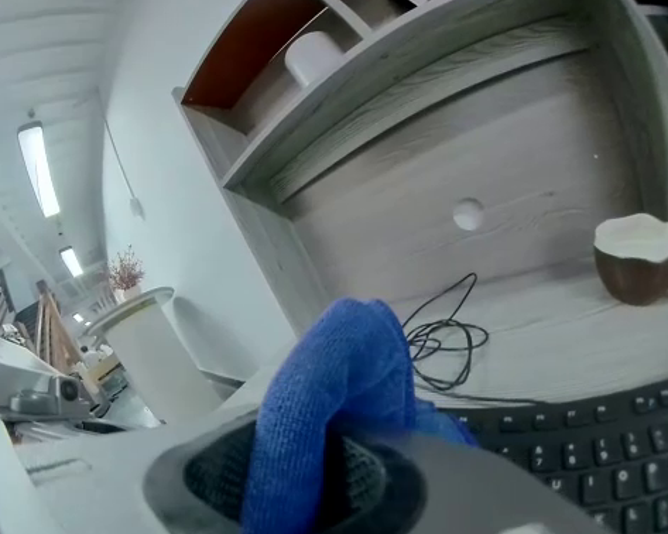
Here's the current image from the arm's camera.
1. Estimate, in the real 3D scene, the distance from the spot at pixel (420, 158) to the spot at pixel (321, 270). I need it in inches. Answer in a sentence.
Measured point to point, the spot at pixel (420, 158) and the spot at pixel (321, 270) are 11.2 inches apart.
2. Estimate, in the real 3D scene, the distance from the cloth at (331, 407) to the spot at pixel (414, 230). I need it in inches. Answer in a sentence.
Measured point to point, the cloth at (331, 407) and the spot at pixel (414, 230) are 13.5 inches apart.
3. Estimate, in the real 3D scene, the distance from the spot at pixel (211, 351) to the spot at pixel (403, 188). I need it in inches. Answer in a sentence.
Measured point to point, the spot at pixel (211, 351) and the spot at pixel (403, 188) are 53.4 inches apart.
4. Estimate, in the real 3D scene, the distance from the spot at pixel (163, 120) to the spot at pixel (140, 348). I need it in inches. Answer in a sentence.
Measured point to point, the spot at pixel (163, 120) and the spot at pixel (140, 348) are 37.5 inches apart.
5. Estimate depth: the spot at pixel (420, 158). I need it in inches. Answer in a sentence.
Judging by eye, the spot at pixel (420, 158) is 12.8 inches from the camera.
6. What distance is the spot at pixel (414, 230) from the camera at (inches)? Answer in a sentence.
The spot at pixel (414, 230) has a depth from the camera of 14.5 inches.
